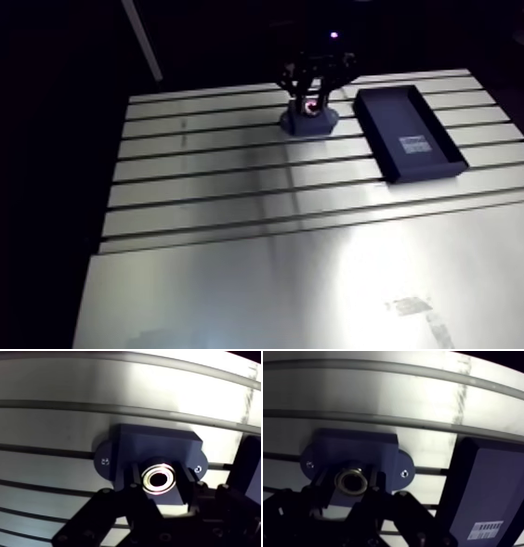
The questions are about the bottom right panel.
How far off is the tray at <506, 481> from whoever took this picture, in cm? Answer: 21.6 cm
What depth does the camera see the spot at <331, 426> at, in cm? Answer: 18.6 cm
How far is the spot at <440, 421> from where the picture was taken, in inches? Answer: 7.4 in
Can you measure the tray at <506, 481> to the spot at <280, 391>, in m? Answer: 0.272 m
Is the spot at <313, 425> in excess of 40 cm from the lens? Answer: No
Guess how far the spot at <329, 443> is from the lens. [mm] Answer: 167 mm
